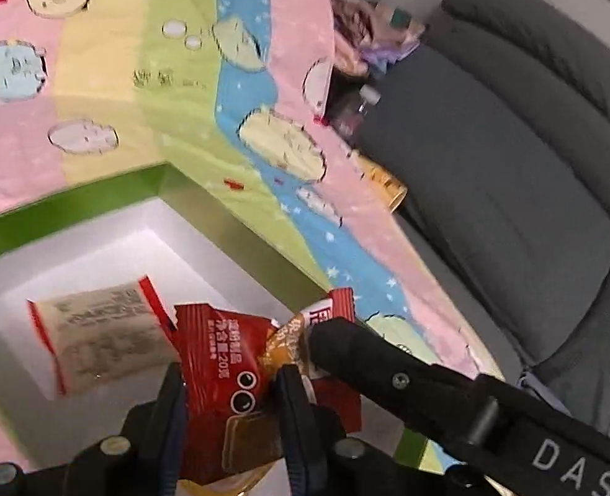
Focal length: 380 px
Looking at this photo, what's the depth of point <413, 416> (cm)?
8.8 centimeters
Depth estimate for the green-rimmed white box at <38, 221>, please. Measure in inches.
7.8 inches
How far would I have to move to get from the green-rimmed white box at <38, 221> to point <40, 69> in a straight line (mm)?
335 millimeters
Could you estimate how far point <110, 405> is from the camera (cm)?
18.5 centimeters
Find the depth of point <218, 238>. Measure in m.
0.276 meters
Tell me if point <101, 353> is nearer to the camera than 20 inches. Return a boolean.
True
